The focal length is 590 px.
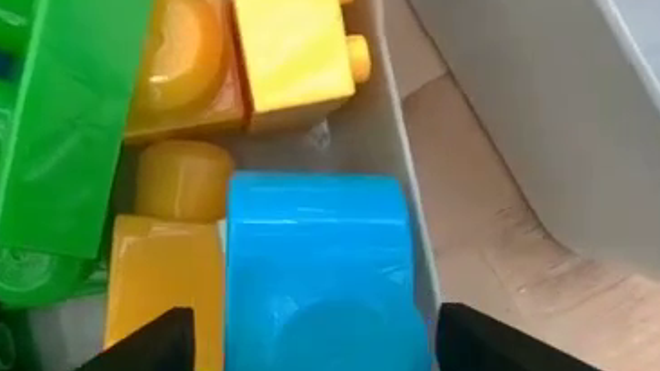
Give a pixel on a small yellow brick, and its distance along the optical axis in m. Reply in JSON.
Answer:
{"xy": [287, 17], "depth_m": 0.109}

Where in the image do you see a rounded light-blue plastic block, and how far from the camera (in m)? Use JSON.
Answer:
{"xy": [320, 298], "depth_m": 0.097}

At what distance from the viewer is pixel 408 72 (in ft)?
0.598

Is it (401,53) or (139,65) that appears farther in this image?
(401,53)

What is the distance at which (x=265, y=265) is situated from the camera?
98 mm

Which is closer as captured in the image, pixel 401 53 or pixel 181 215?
pixel 181 215

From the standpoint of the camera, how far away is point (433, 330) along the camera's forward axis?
11.6 cm

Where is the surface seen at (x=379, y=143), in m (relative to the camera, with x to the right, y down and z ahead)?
(0.011, -0.009, 0.134)

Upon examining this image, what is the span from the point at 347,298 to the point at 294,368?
15 mm

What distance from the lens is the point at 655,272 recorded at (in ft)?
0.468

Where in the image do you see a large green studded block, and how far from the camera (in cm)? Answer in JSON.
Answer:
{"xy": [38, 72], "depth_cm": 9.3}

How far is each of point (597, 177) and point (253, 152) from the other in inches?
3.39

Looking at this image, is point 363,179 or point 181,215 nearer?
point 363,179

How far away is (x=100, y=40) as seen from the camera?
97 mm

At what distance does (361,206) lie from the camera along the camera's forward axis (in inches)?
4.19

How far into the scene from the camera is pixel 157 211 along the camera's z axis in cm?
13.9

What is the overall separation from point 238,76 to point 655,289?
15.0 centimetres

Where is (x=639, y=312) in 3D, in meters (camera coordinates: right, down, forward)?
(0.096, 0.040, 0.192)

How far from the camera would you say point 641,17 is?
0.191m

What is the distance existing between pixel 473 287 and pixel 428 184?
3.5 cm
